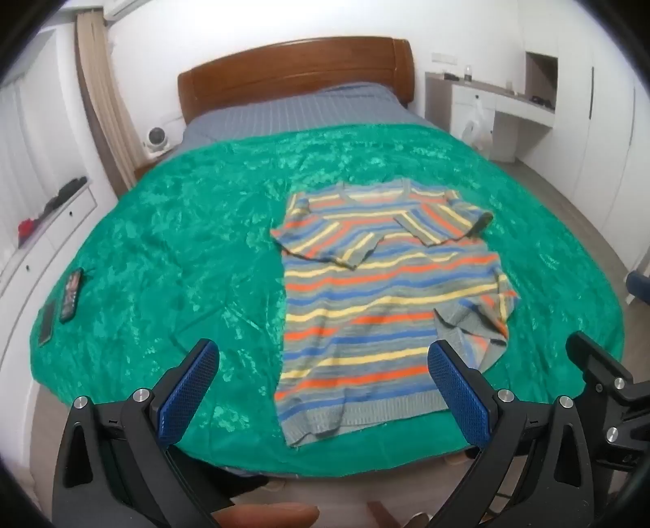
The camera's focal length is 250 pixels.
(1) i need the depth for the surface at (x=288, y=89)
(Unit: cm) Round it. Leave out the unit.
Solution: 142
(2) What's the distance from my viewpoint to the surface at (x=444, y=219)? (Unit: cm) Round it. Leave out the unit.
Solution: 42
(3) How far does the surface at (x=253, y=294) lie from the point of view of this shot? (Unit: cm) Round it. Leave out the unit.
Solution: 35
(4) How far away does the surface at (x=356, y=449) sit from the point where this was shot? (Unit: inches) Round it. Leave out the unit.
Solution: 8
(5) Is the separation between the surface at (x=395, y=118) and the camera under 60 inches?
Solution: Yes
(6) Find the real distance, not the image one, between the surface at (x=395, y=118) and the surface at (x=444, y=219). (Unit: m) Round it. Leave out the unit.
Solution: 0.96
